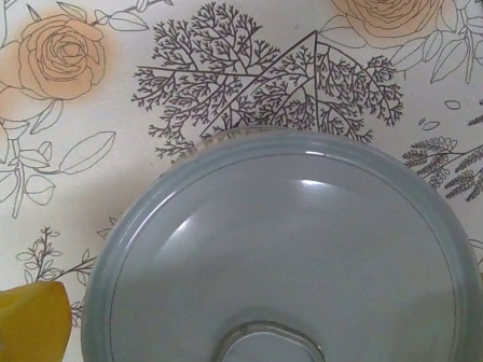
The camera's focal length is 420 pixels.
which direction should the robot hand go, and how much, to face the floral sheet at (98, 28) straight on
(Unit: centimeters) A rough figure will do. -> Needs 5 cm left and 5 cm up to point at the floral sheet.
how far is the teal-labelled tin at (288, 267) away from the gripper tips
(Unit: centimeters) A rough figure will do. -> Around 2 cm to the teal-labelled tin.
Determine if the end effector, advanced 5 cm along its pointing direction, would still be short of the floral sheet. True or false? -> True
